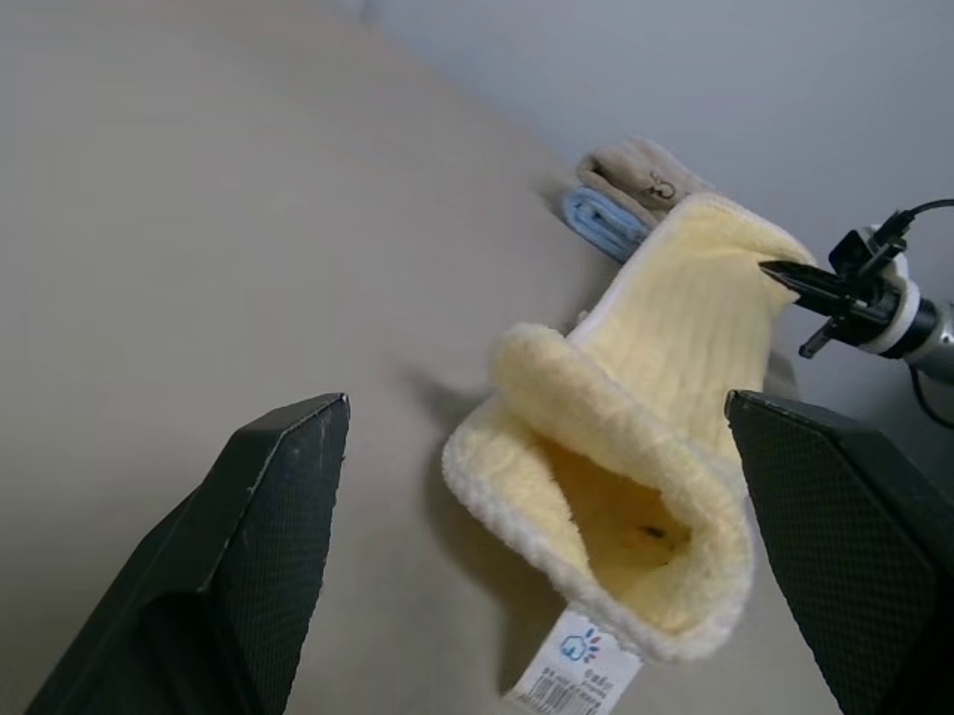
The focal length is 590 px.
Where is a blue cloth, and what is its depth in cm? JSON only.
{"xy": [591, 215], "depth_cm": 56.1}
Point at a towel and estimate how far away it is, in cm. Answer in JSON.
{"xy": [647, 446], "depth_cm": 15.8}
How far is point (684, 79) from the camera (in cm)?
82.7
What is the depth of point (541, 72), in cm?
87.8
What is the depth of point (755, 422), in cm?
9.5
